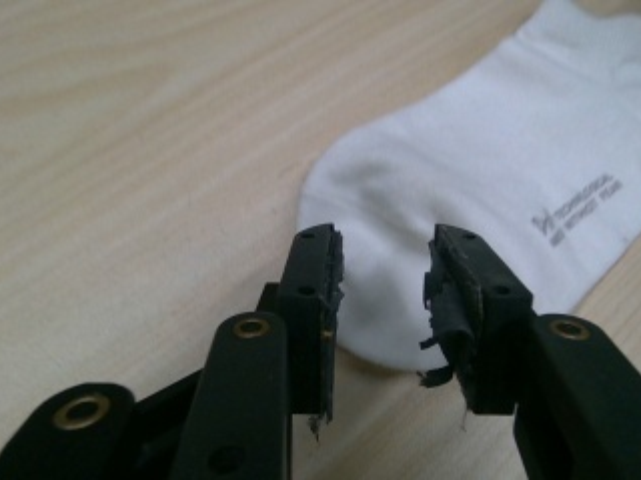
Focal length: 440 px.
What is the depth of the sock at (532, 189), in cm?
14.9
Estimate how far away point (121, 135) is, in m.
0.138
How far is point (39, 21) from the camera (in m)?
0.155
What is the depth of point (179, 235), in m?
0.125
